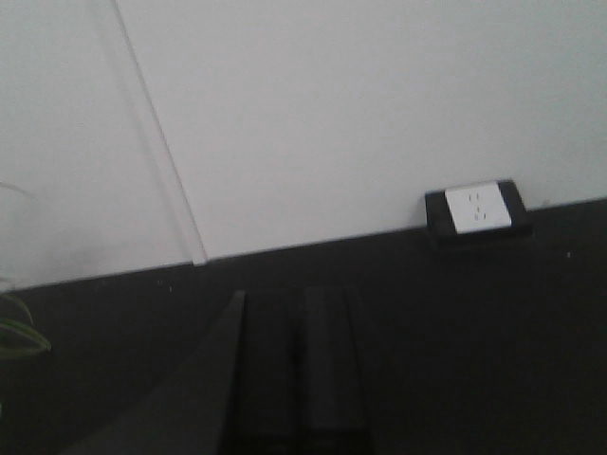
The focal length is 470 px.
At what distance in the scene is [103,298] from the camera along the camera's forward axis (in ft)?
2.761

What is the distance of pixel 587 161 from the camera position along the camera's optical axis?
2.547ft

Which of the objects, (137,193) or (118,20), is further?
(137,193)

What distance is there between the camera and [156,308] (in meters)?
0.790

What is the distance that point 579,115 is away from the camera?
0.741m

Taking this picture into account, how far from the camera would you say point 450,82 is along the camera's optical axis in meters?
0.730

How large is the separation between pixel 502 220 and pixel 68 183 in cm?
74.2

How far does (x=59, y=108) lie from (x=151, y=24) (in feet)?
0.709

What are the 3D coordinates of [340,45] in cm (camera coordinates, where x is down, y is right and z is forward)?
(-24.5, 7.3, 71.5)

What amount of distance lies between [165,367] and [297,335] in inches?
24.47

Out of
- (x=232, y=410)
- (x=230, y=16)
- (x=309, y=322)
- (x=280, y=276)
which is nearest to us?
(x=232, y=410)

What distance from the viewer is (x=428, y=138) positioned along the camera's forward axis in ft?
2.538

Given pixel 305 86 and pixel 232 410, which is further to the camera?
pixel 305 86

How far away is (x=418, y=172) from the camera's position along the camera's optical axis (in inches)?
31.65

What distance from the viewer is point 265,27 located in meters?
0.710

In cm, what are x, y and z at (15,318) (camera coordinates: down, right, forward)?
(20.1, -49.5, 84.4)

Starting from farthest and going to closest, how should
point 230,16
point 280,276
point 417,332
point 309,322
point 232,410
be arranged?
point 280,276 → point 230,16 → point 417,332 → point 309,322 → point 232,410

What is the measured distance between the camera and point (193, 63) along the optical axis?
2.431 ft

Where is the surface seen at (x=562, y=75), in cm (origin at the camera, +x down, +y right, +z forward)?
(-19.8, 40.9, 71.5)

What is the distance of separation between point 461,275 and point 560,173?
0.876ft

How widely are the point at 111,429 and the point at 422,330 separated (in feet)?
1.947

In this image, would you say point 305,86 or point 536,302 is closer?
point 536,302

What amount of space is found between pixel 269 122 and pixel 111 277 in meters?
0.434
